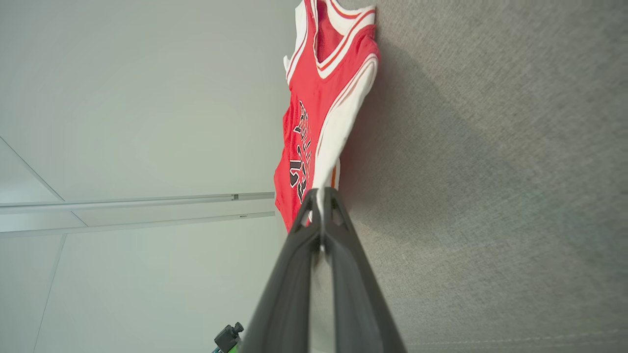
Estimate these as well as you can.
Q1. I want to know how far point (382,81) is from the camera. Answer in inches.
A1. 8.0 in.

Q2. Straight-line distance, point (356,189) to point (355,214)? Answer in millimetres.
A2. Roughly 29 mm.

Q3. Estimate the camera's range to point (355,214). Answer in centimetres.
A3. The depth is 26.8 cm.

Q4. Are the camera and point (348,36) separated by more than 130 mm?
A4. yep

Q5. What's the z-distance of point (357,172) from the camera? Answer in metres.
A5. About 0.257 m.

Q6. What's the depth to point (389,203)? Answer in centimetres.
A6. The depth is 21.3 cm.

